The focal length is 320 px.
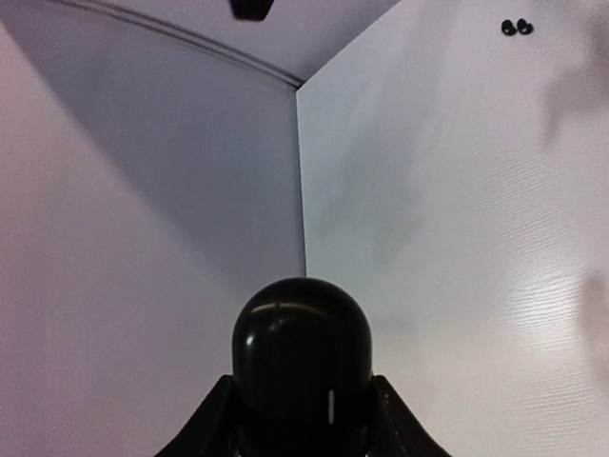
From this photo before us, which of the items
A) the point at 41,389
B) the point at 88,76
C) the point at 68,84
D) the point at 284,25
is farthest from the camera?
the point at 284,25

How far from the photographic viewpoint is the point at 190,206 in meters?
0.559

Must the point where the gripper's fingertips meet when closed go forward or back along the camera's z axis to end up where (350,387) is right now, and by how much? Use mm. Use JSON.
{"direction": "back", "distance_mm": 22}

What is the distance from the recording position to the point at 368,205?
0.553 meters

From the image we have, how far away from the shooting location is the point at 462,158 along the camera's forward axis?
0.417m

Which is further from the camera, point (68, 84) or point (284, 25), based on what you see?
point (284, 25)

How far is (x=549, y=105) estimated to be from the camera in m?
0.314

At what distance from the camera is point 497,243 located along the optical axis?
1.177 ft

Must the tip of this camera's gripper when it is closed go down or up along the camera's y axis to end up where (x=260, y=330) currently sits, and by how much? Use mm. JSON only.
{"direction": "up", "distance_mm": 27}

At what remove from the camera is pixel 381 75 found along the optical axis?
1.912 ft

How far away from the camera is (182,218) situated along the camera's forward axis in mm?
543

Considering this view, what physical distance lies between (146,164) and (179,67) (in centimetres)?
27.9

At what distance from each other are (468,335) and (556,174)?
0.757 ft

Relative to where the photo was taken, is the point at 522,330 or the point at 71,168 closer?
the point at 522,330

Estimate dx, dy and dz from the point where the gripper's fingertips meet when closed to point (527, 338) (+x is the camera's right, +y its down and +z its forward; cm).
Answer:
(26.4, 8.2, 20.8)

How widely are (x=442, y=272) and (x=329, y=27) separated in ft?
2.040

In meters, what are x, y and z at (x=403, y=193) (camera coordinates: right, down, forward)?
(0.162, -0.048, 0.497)

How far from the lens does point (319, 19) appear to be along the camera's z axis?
666 millimetres

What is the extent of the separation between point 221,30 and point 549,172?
74.5 cm

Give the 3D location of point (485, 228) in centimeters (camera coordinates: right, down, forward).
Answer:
(23.8, 0.7, 37.5)

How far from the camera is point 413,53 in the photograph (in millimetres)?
519

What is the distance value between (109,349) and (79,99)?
443mm

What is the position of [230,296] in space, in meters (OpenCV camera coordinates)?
(-0.125, 0.127, 0.549)

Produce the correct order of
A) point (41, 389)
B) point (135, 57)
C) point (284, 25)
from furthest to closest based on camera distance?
point (284, 25)
point (135, 57)
point (41, 389)

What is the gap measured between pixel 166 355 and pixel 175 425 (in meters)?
0.113

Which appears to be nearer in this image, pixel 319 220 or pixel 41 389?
pixel 41 389

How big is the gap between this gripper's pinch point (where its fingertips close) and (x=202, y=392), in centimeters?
45.3
